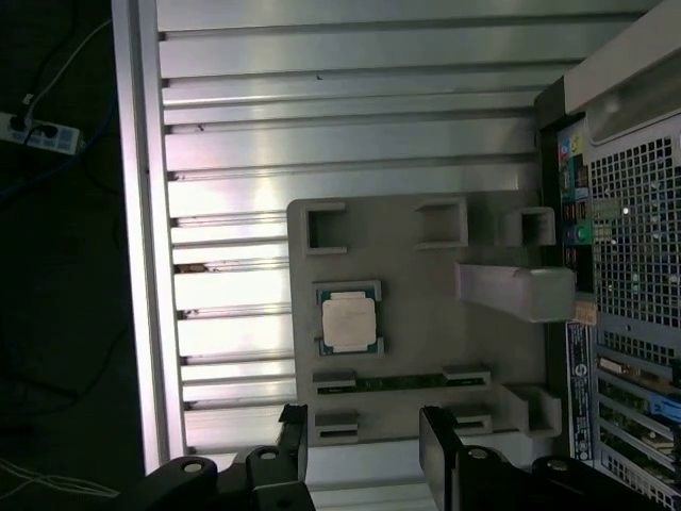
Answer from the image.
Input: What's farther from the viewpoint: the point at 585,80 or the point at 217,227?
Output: the point at 217,227
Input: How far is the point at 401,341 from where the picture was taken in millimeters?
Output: approx. 360 mm
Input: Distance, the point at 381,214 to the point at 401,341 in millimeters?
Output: approx. 109 mm
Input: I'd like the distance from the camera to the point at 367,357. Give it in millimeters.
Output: approx. 349 mm
